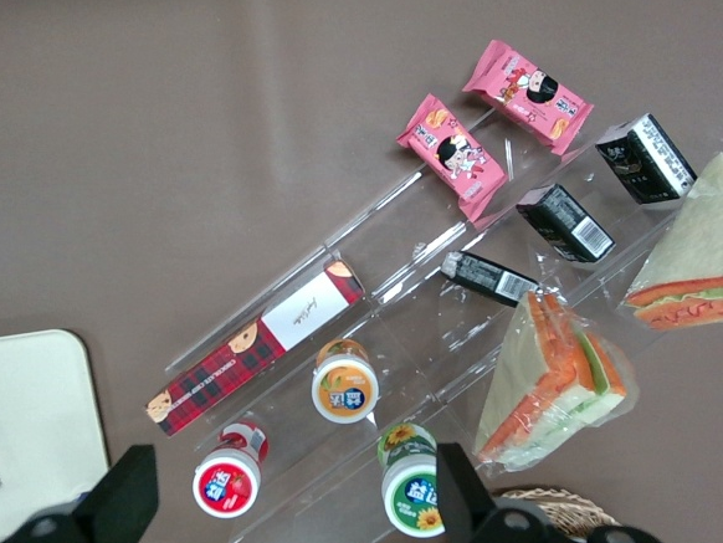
Do we move right or left to line up with the sandwich located at (558, 379)?

Right.

Looking down the gripper's axis, how far ahead of the tips is the sandwich located at (558, 379), in cm?

15.9 centimetres.

